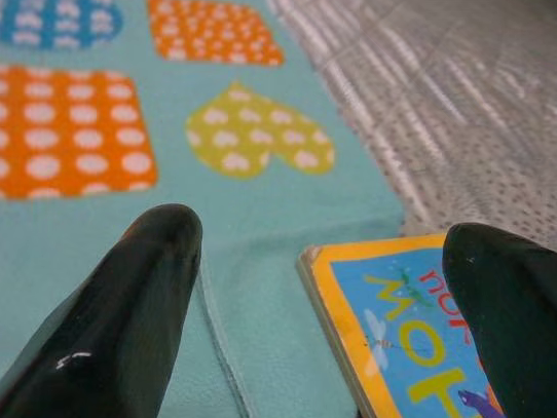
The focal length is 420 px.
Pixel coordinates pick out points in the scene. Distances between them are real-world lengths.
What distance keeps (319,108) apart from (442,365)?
26.1cm

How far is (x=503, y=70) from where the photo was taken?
2.153ft

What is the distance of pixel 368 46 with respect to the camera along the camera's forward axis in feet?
1.815

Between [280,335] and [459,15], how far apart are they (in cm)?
78.9

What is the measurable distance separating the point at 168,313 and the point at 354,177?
288 millimetres

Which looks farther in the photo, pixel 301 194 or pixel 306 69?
pixel 306 69

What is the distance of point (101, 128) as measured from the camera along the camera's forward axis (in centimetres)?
30.8

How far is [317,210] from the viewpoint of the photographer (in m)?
0.310

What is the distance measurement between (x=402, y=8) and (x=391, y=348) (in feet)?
2.113

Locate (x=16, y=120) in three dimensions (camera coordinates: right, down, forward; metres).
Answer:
(-0.177, -0.060, 0.291)

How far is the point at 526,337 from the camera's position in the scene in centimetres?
7.0

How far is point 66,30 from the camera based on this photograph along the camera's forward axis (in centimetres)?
37.9

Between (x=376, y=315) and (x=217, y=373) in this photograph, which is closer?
(x=217, y=373)

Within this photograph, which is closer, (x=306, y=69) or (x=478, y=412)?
(x=478, y=412)

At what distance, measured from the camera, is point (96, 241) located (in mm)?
243

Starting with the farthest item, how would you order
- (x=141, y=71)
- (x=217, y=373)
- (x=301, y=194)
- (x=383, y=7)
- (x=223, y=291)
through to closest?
(x=383, y=7) → (x=141, y=71) → (x=301, y=194) → (x=223, y=291) → (x=217, y=373)

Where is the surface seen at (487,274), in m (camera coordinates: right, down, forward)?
(0.042, 0.013, 0.082)

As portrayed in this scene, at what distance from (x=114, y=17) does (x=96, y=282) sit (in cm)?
42.0

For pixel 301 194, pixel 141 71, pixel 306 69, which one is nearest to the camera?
pixel 301 194

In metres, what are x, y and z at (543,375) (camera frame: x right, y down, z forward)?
(0.043, 0.027, 0.066)

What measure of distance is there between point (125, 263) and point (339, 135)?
0.335 m

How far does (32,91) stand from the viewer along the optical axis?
0.314m

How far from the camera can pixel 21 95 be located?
0.309 m
